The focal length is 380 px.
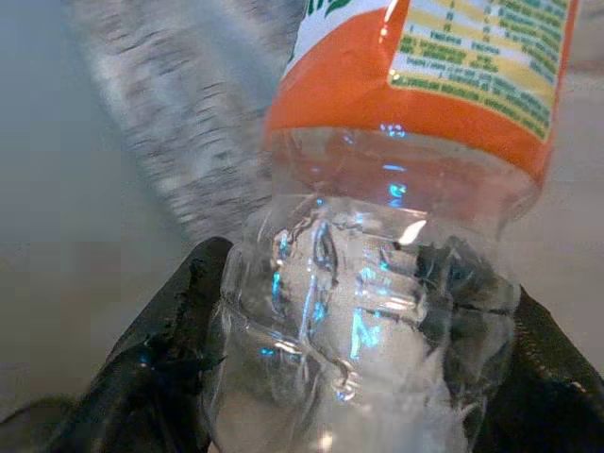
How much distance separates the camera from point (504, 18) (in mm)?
60

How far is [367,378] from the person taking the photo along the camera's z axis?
5.9cm

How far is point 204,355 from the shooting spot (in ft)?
0.216

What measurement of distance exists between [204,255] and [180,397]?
2.4 centimetres

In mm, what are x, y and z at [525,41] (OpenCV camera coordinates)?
(36, -29, 61)

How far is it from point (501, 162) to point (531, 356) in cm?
3.1

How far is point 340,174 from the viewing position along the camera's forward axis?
65mm

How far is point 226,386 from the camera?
62 mm

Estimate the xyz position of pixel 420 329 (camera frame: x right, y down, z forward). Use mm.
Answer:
(19, 17, 60)

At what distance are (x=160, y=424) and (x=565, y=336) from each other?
68 millimetres

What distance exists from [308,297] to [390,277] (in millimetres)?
14

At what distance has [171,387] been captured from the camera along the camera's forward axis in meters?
0.062

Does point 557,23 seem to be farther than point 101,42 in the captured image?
No

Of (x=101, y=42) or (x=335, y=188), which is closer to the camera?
(x=335, y=188)

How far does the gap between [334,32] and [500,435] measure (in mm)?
73

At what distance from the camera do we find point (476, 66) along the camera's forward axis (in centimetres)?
5.8

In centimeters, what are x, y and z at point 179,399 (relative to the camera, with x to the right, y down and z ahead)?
(-2.0, 2.9, 6.2)

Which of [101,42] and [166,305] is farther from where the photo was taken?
[101,42]

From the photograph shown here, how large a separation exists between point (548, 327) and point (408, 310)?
2.5 centimetres

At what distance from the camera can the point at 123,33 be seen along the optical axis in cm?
38.4

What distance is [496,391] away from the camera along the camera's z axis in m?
0.063
